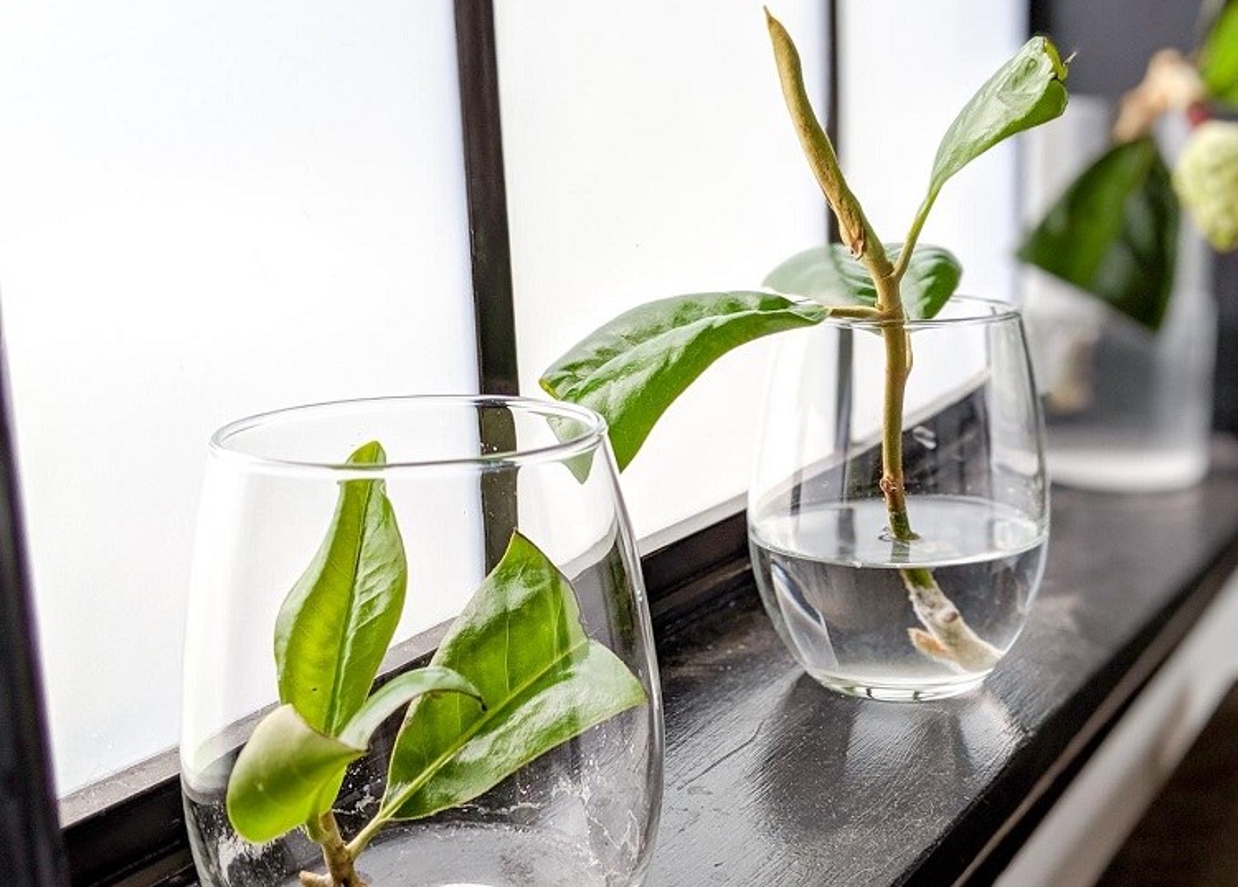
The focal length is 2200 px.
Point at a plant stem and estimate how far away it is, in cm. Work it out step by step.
Location: (895, 337)
Edges: (766, 10), (959, 664)
Size in pixels = √((959 - 766)² + (664 - 10)²) = 682 px
Physical size ≈ 17.6 cm
Distance from the camera = focal length × physical size / size in pixels = 2200 × 17.6 / 682 = 56.8 cm
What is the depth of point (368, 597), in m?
0.441
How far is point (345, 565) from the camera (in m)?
0.436
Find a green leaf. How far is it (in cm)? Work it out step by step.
Location: (342, 605)
Edges: (312, 724), (382, 450)
Size in pixels = √((382 - 312)² + (724 - 450)²) = 283 px
Physical size ≈ 5.6 cm
Distance from the camera = focal length × physical size / size in pixels = 2200 × 5.6 / 283 = 43.5 cm
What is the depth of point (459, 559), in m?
0.438
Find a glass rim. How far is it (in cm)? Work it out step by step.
Location: (453, 402)
Edges: (208, 445), (604, 428)
Size in pixels = √((604 - 208)² + (445 - 428)²) = 396 px
Physical size ≈ 8.0 cm
Distance from the camera = focal length × physical size / size in pixels = 2200 × 8.0 / 396 = 44.4 cm
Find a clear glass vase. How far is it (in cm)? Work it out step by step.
Location: (949, 502)
Edges: (880, 697), (923, 321)
Size in pixels = √((923 - 880)² + (697 - 321)²) = 378 px
Physical size ≈ 10.2 cm
Distance from the camera = focal length × physical size / size in pixels = 2200 × 10.2 / 378 = 59.4 cm
